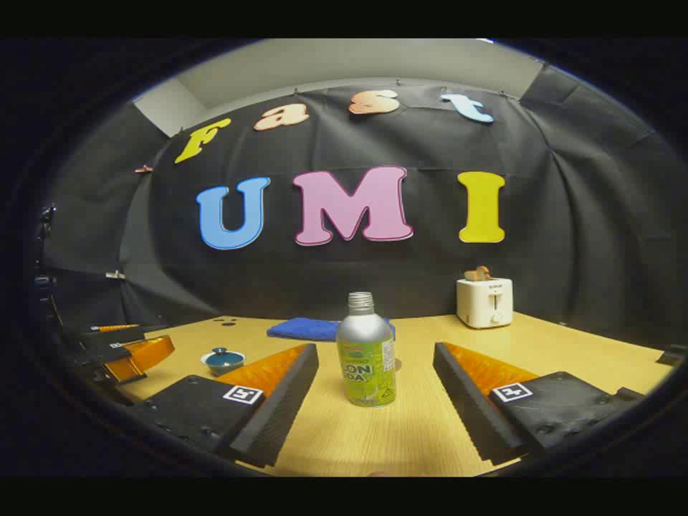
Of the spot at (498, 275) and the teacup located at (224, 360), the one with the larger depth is the spot at (498, 275).
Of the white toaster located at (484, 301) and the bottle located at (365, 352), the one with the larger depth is the white toaster.
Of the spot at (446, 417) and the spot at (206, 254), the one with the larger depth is the spot at (206, 254).
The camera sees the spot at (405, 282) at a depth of 72 centimetres.
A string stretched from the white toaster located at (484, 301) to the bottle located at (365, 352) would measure 44 centimetres.
